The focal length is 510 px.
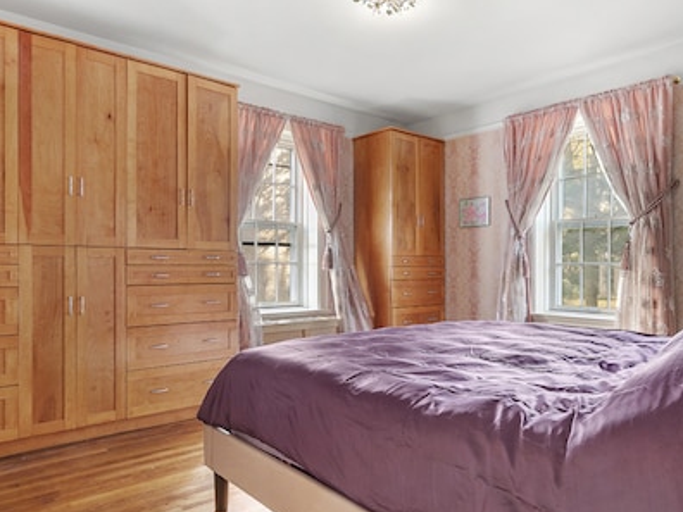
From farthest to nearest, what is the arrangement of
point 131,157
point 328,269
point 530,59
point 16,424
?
point 328,269
point 530,59
point 131,157
point 16,424

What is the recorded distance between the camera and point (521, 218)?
4528mm

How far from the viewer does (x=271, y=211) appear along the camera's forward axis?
4.62 m

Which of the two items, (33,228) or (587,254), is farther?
(587,254)

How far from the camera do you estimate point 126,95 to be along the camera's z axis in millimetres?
3278

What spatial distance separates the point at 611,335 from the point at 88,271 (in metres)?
2.94

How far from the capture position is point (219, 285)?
365 centimetres

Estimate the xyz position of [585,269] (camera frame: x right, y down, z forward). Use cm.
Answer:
(209, 12, 432)

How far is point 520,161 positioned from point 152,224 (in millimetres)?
3142

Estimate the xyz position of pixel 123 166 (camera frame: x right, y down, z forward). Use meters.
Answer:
(-1.38, -0.56, 3.25)

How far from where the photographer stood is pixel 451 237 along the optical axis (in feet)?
17.2

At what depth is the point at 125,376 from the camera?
10.4 feet

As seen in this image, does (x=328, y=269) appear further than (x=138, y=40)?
Yes

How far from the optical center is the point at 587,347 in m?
2.13

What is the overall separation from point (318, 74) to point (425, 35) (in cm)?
110

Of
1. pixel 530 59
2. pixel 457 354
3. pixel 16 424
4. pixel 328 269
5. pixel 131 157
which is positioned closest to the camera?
pixel 457 354

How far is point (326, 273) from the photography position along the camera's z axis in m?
4.80

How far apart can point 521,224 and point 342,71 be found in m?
2.04

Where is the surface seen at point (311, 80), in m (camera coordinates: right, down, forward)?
(-0.26, -1.52, 4.49)

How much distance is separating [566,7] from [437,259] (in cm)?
256

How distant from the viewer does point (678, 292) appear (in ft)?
12.1

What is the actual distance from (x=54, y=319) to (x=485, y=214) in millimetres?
3704

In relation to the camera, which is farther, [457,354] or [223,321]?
[223,321]
